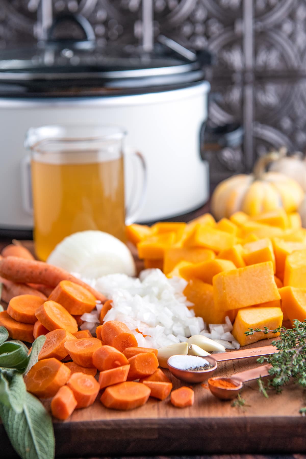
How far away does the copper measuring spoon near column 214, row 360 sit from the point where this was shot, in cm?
The camera is 62.7 centimetres from the copper measuring spoon near column 214, row 360.
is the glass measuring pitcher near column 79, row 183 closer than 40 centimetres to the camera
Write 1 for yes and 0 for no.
0
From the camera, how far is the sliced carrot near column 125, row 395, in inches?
Depth: 23.3 inches.
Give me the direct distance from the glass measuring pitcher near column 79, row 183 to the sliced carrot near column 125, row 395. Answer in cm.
About 29.2 centimetres.
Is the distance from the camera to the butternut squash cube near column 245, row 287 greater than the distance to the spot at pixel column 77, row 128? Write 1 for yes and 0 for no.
0
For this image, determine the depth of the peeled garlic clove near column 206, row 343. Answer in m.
0.657 metres, roughly.
